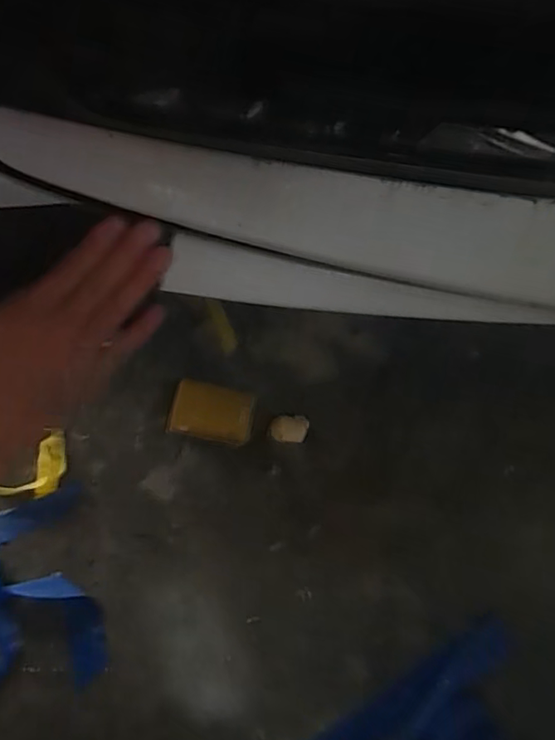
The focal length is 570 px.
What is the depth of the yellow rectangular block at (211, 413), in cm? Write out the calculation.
Edges: (172, 403), (253, 422)
True size ≈ 8.0 cm
Size in the image = √((253 − 172)² + (422 − 403)²) = 83 px
Depth = focal length × true size / size in the image = 570 × 8.0 / 83 = 54.9 cm
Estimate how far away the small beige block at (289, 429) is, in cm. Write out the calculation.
Edges: (269, 428), (309, 428)
True size ≈ 3.8 cm
Size in the image = 309 − 269 = 40 px
Depth = focal length × true size / size in the image = 570 × 3.8 / 40 = 54.1 cm
